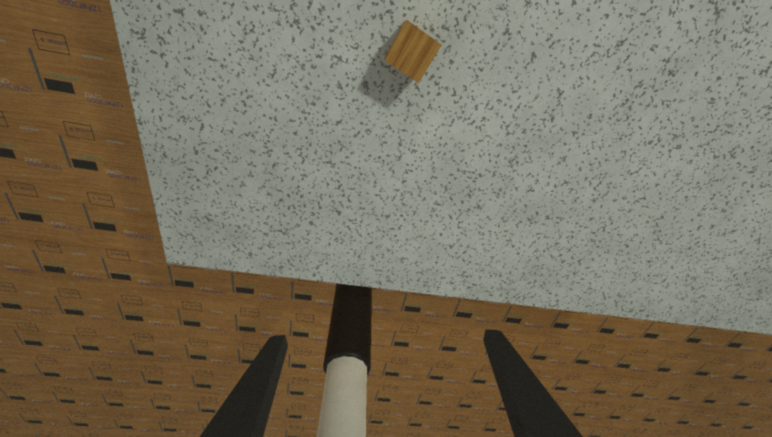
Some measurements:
In the wrist view, how should the gripper be shifted to sit in line with the block?
A) right by 3.0 cm and down by 8.4 cm
B) left by 3.0 cm and up by 8.4 cm
C) left by 3.0 cm and down by 8.4 cm
D) right by 3.0 cm and up by 8.4 cm
D
What's the approach-axis offset to the block from the fingertips?
A) 26.3 cm
B) 18.0 cm
A
What's the tool-frame vertical offset between the gripper's line and the surface at x=301, y=116?
Up by 1.4 cm
If I want the fingers aimed exactly at the surface at x=231, y=62, how do I shift them without going forward?
A) right by 16.1 cm and up by 7.2 cm
B) right by 16.1 cm and down by 7.2 cm
C) left by 16.1 cm and up by 7.2 cm
D) left by 16.1 cm and down by 7.2 cm
C
Say how far the tool tip is from the surface at x=478, y=56.
A) 17.7 cm
B) 9.4 cm
C) 33.1 cm
D) 5.0 cm
C
